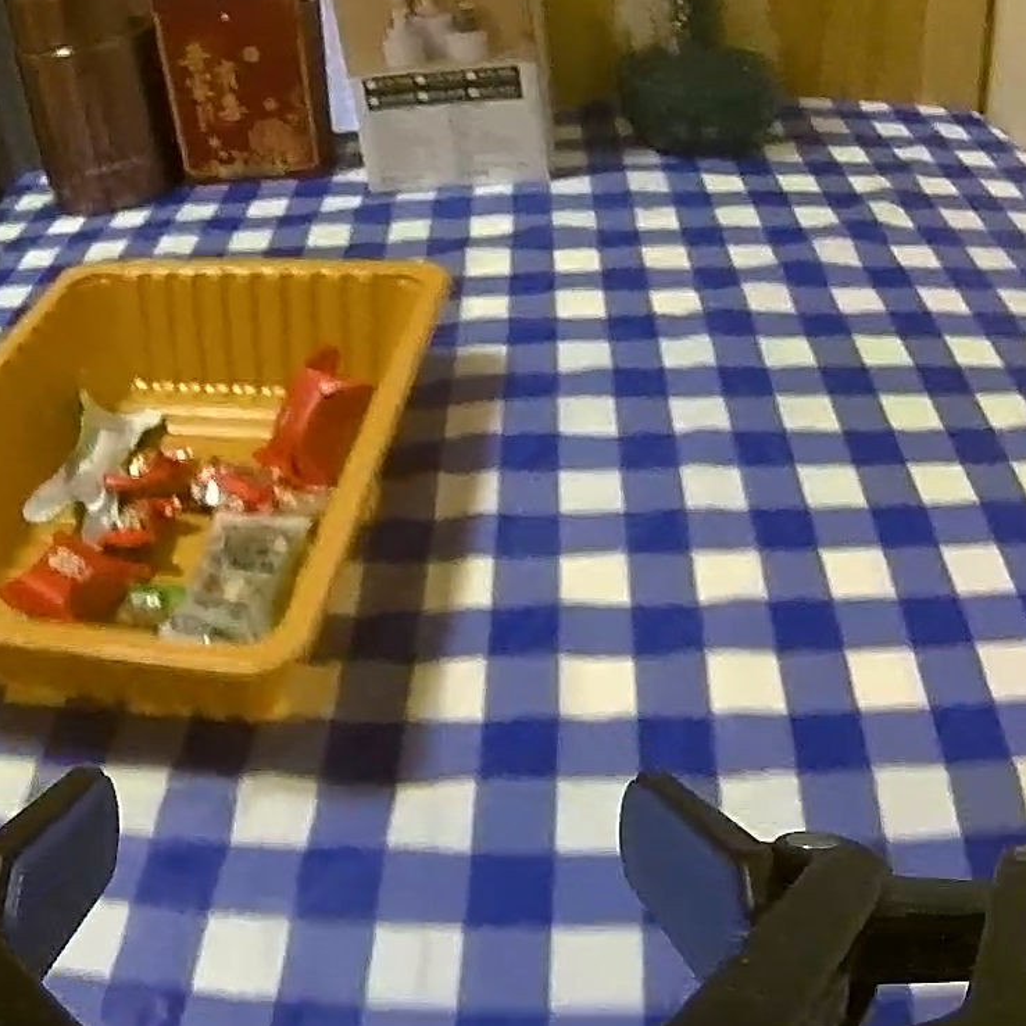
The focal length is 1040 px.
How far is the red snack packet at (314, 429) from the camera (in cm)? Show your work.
True size ~ 5.2 cm
Opposite edges: (289, 481), (340, 378)
Size in pixels = sqrt((340 - 289)**2 + (481 - 378)**2) = 115 px
Distance = focal length * true size / size in pixels = 1040 * 5.2 / 115 = 47.0 cm
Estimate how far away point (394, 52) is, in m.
0.66
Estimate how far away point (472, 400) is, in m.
0.52
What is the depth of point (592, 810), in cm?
33.1
